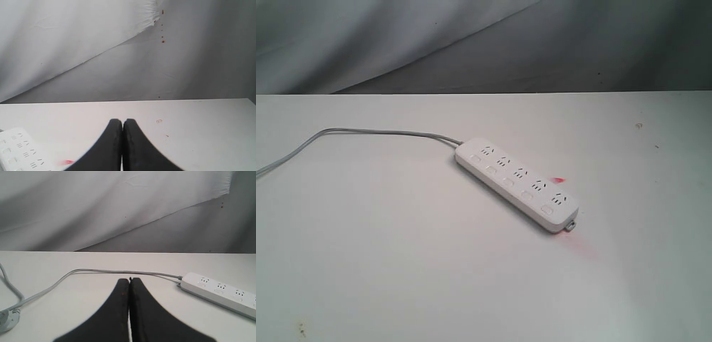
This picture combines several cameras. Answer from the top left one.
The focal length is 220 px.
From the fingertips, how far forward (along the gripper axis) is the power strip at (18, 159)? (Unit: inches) 9.9 in more.
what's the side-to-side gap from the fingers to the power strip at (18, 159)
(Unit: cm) That's 19.1 cm to the left.
